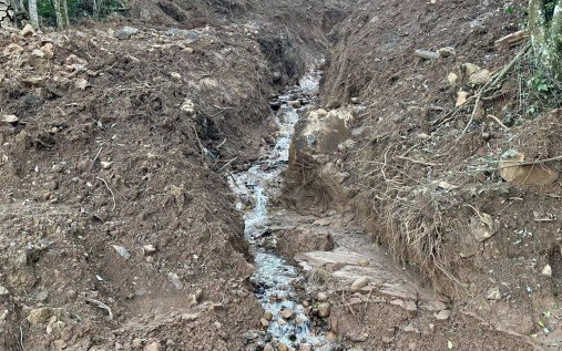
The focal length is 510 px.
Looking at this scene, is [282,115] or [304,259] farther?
[282,115]

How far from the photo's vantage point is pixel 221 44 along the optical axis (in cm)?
993

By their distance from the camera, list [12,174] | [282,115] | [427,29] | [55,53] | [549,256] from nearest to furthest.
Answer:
[549,256] < [12,174] < [55,53] < [427,29] < [282,115]

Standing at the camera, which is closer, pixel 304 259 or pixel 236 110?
pixel 304 259

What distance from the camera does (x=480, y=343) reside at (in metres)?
4.12

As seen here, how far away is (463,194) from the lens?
186 inches

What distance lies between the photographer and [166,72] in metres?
7.72

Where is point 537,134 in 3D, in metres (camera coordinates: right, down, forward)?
(2.41, -0.39, 4.68)

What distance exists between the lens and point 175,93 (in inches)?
286

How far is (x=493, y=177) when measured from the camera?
4.73 meters

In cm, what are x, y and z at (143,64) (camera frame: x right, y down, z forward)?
(-201, -163, 748)

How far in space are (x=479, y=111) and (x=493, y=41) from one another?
5.05 ft

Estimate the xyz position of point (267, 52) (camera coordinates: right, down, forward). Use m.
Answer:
(-0.30, -2.82, 11.53)

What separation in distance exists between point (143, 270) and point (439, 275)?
2.78 meters

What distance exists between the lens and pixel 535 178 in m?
4.55

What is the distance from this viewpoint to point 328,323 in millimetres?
4810

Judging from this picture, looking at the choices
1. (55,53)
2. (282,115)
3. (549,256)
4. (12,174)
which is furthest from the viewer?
(282,115)

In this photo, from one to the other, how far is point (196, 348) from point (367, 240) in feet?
7.98

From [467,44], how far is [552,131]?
2495 mm

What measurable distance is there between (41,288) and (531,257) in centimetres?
416

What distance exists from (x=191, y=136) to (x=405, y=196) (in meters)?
2.91

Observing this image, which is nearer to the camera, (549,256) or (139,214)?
(549,256)

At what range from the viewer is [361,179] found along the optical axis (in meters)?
6.23
